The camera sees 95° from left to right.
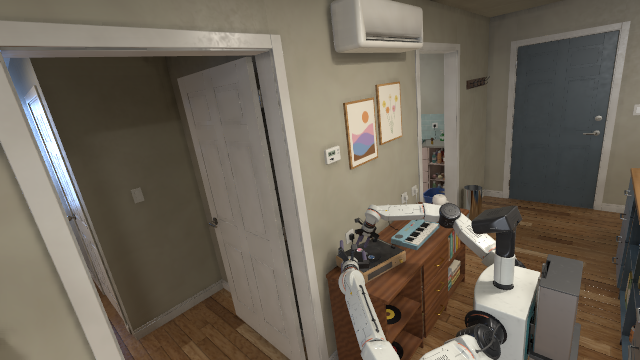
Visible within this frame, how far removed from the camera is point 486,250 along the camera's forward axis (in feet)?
4.551

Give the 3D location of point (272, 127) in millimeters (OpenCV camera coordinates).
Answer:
(-249, -275, 1559)

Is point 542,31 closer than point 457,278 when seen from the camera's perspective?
No

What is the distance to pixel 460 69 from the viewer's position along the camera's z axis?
3.254 meters

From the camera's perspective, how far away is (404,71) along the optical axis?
7.743 ft

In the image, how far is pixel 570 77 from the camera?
347.2 centimetres

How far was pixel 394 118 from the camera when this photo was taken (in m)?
2.287

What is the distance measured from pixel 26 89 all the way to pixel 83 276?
2.540 metres

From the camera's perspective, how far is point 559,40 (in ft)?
11.289

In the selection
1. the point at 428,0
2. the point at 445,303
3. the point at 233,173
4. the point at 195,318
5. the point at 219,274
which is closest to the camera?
the point at 233,173

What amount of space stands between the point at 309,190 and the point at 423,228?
1021 mm

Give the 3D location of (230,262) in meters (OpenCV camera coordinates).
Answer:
(-0.721, 0.664, 2.395)

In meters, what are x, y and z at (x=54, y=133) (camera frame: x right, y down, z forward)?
(-1.907, -0.334, 2.136)

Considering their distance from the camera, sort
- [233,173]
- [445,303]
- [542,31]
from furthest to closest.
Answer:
[542,31]
[445,303]
[233,173]

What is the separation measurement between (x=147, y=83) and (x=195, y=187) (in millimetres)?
954

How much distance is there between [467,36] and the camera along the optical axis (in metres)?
3.304

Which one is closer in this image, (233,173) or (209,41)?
(209,41)

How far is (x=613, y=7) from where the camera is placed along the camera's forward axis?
3.091 meters

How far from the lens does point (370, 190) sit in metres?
2.179

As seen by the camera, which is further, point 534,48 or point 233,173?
point 534,48

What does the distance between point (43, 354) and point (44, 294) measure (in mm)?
191

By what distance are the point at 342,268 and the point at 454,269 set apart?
5.632ft

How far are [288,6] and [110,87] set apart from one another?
1.603 m
